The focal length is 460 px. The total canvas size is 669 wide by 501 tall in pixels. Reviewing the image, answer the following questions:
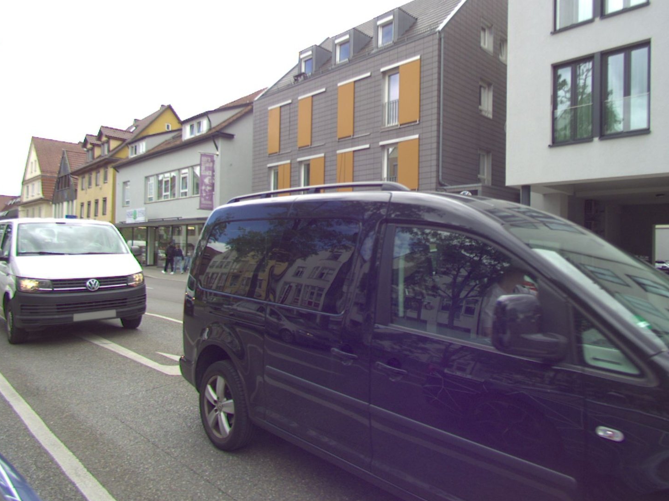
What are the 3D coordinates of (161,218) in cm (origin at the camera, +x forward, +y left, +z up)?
(3294, 1191, 217)

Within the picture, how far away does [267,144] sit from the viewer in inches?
912

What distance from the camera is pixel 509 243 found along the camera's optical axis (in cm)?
192

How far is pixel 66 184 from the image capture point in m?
51.6

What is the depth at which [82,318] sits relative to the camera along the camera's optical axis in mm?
7197

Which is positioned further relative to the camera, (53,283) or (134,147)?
(134,147)

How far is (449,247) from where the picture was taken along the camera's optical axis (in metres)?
2.07

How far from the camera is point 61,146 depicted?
210ft

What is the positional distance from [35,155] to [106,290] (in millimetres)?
63848

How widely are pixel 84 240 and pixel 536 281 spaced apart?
867cm

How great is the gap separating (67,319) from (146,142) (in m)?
31.9

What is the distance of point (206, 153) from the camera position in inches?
1119

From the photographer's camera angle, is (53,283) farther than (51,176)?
No

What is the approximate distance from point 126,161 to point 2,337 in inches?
1311

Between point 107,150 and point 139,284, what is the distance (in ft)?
132

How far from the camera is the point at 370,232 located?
2.47 meters

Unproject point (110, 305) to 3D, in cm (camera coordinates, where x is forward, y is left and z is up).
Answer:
(746, 345, -83)

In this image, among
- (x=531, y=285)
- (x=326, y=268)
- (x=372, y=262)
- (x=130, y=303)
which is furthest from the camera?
(x=130, y=303)

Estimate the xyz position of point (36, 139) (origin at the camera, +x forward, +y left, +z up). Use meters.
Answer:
(62.23, 38.42, 14.04)

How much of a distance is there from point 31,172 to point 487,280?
242 ft

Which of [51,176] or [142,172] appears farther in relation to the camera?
[51,176]

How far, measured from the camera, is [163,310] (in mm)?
10776

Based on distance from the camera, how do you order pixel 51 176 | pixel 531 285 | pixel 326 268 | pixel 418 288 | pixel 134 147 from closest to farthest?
pixel 531 285, pixel 418 288, pixel 326 268, pixel 134 147, pixel 51 176
